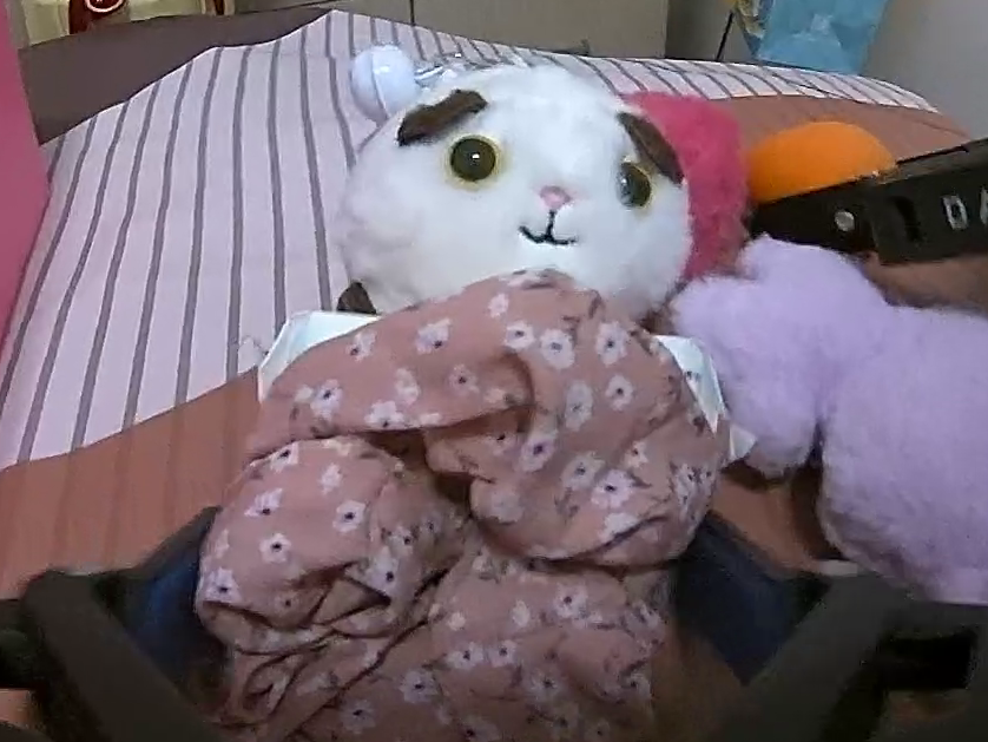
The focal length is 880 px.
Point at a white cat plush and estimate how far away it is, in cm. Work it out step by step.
Pixel: (511, 166)
Opposite edges: (348, 180), (686, 187)
Size in the image = √((686 − 348)² + (187 − 180)²) = 338 px
True size ≈ 6.9 cm
Distance = focal length × true size ÷ size in the image = 880 × 6.9 ÷ 338 = 18.0 cm
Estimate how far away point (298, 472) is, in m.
0.12
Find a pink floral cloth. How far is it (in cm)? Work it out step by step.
Pixel: (472, 492)
Opposite edges: (225, 506), (694, 529)
Size in the image = √((694 − 225)² + (529 − 506)²) = 470 px
True size ≈ 6.5 cm
Distance = focal length × true size ÷ size in the image = 880 × 6.5 ÷ 470 = 12.2 cm
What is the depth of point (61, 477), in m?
0.18
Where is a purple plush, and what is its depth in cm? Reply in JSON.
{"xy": [962, 438], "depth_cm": 14.1}
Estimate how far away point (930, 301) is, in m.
0.23
